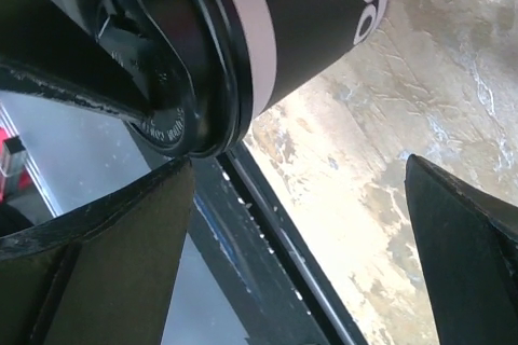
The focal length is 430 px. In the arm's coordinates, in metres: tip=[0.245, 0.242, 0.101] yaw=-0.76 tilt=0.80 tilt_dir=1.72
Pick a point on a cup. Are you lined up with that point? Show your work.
Cup: at (272, 11)
Spot straight below the gripper: (416, 91)
Offset right in the picture ≈ -0.010 m
Offset up in the picture ≈ 0.053 m
Picture right, in the arm's axes = (cos(yaw), sin(yaw)) = (cos(-0.76), sin(-0.76)) = (0.725, -0.689)
Picture up, in the arm's axes = (-sin(yaw), cos(yaw)) = (0.689, 0.725)
Move = offset right × picture right + offset up × picture up = -0.010 × (0.725, -0.689) + 0.053 × (0.689, 0.725) = (0.029, 0.045) m
New position = tip + move = (0.245, 0.242) + (0.029, 0.045) = (0.274, 0.287) m
Length of the move = √(0.029² + 0.045²) = 0.054 m
Lined up (within 0.02 m)? 0.054 ≥ 0.02, so no
